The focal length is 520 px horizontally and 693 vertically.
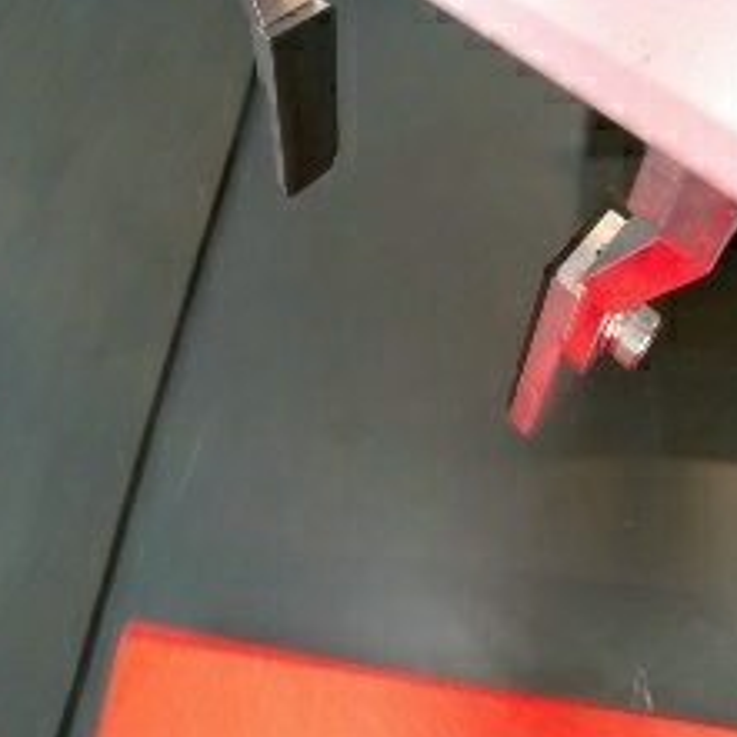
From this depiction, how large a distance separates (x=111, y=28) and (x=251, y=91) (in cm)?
8.5

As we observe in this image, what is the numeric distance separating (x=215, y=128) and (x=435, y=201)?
142 millimetres

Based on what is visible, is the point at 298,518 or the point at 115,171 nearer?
the point at 298,518

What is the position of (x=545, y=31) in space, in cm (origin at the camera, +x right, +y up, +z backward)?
(2.5, 3.6, -7.5)

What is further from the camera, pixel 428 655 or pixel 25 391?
pixel 25 391

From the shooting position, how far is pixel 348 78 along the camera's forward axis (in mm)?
326

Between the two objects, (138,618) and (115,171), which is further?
(115,171)

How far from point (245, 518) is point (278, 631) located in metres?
0.04

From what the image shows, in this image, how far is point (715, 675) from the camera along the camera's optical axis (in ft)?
0.57

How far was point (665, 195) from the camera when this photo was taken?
0.297 feet

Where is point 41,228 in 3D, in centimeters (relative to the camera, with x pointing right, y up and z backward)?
(-15.9, 5.1, -25.4)

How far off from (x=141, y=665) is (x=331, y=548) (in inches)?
3.17

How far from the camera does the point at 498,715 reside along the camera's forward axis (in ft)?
0.47

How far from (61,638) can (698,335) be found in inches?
11.21

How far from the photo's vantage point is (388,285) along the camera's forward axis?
0.27 meters

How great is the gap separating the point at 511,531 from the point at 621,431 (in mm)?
55

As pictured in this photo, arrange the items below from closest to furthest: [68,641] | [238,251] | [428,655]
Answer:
[428,655] → [68,641] → [238,251]

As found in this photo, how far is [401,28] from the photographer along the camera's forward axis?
0.33 m

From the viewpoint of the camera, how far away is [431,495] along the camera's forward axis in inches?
8.77

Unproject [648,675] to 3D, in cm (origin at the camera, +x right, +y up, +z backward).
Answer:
(9.9, -8.1, -18.0)

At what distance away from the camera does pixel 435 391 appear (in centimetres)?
23.8

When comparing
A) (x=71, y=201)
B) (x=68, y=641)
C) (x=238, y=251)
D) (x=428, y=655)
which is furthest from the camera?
(x=238, y=251)

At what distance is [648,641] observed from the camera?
18.4 cm
